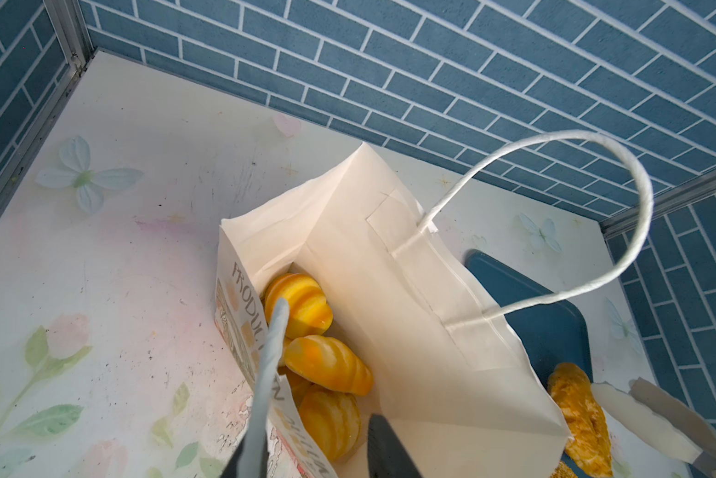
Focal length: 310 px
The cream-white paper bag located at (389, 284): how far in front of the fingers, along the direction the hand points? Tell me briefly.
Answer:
About 15.4 cm along the axis.
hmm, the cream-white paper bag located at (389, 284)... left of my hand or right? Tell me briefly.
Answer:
Pretty sure it's right.
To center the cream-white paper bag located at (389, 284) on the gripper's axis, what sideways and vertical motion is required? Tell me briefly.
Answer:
Move the gripper 6.1 cm right and 5.1 cm down.
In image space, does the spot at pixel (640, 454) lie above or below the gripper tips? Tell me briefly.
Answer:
The spot at pixel (640, 454) appears below the gripper tips in the photo.
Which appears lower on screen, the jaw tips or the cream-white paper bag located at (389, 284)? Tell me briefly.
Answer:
In the image, the jaw tips appear lower than the cream-white paper bag located at (389, 284).
